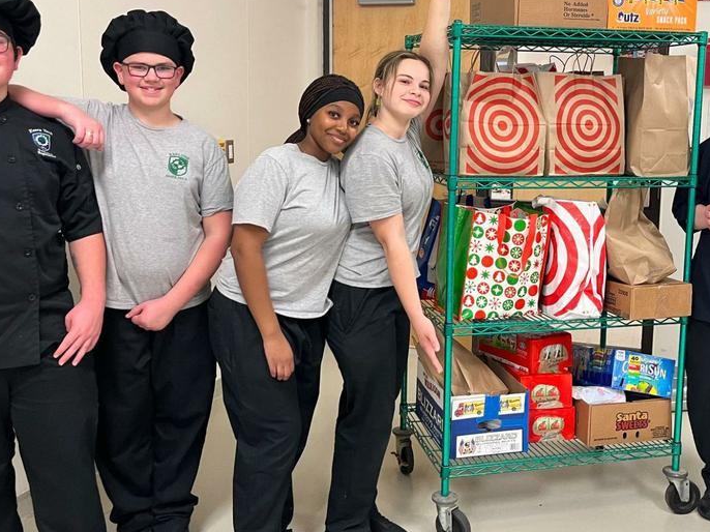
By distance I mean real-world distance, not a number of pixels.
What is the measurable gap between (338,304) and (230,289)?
1.02ft

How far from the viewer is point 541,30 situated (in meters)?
2.39

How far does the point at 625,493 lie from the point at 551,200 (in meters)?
1.16

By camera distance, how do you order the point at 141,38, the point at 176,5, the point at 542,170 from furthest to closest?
the point at 176,5, the point at 542,170, the point at 141,38

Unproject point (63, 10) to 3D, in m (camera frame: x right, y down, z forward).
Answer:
(-0.99, -0.88, 2.73)

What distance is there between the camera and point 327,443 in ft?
11.2

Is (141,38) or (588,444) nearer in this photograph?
(141,38)

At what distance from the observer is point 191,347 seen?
240 centimetres

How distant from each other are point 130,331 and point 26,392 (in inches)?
12.2

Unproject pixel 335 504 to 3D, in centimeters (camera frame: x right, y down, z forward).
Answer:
(-6, 74, 251)

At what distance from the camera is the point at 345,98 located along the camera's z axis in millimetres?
2136

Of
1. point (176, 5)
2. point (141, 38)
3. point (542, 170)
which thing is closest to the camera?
point (141, 38)

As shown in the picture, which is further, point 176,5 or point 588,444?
point 176,5

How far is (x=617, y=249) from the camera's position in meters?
2.60

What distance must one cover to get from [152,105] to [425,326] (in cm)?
100

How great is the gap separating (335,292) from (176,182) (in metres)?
0.55

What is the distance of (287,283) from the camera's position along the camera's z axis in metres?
2.20

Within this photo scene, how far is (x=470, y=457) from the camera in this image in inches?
104

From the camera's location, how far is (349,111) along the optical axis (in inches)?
84.4

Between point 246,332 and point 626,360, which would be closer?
point 246,332

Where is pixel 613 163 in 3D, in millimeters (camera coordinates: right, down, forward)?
(878, -349, 2592)

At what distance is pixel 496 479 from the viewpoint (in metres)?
3.07

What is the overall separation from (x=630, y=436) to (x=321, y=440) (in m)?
1.32
